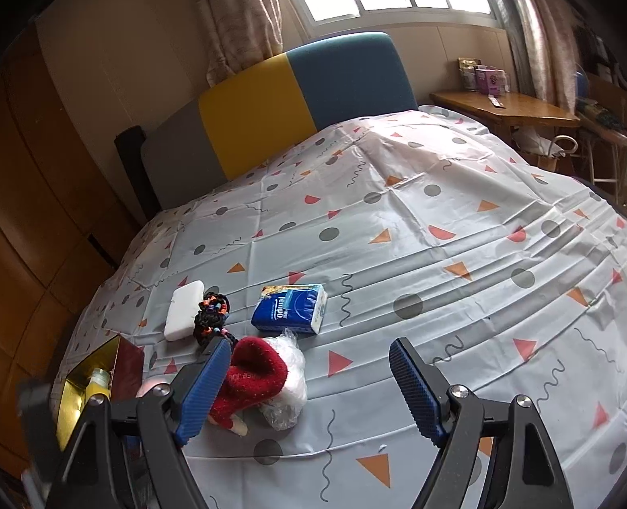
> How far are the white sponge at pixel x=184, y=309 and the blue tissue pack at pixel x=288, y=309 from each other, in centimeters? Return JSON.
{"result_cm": 17}
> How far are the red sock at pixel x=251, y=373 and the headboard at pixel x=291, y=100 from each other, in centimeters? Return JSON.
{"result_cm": 84}
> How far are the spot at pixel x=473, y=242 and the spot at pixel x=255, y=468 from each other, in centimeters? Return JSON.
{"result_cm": 34}
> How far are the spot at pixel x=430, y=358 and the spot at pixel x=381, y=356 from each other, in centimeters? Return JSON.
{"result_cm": 5}
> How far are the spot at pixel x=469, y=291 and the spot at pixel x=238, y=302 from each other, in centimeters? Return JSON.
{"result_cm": 29}
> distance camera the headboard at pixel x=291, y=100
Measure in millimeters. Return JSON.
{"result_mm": 727}
